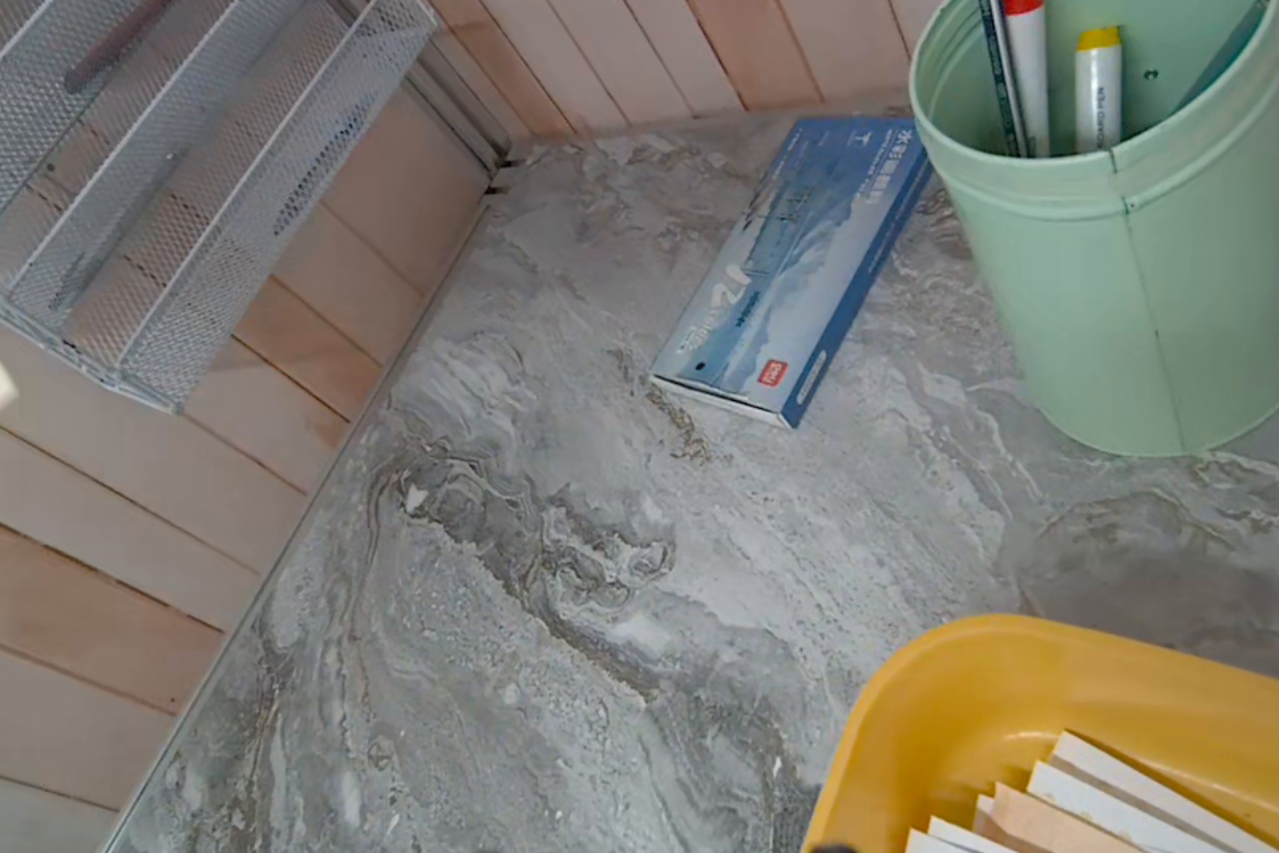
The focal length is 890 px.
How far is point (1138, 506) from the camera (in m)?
0.348
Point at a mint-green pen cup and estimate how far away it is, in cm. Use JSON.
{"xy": [1140, 249], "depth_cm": 26.5}
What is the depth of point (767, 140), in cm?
61.2
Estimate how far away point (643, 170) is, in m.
0.676
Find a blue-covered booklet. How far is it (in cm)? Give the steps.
Position in the image: (760, 331)
Edge pixels: (721, 404), (873, 119)
Apparent size = sqrt((873 - 721)^2 + (404 - 119)^2) = 323 px
Physical size ≈ 18.7 cm
Distance from the camera = focal length * physical size / apparent size = 890 * 18.7 / 323 = 51.5 cm
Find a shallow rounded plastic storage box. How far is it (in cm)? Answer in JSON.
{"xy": [990, 686], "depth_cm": 30.6}
